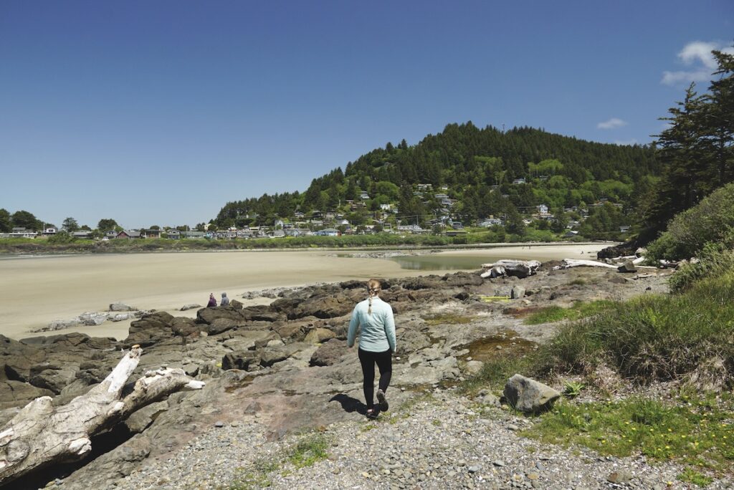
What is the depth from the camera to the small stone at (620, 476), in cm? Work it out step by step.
Opposite edges: (606, 478), (632, 477)
Actual size across the view ≈ 27.3 cm
Apparent size = √((632 - 606)² + (478 - 477)²) = 26 px
Focal length ≈ 380 px
Distance from the camera = focal length · actual size / apparent size = 380 · 27.3 / 26 = 399.0 cm
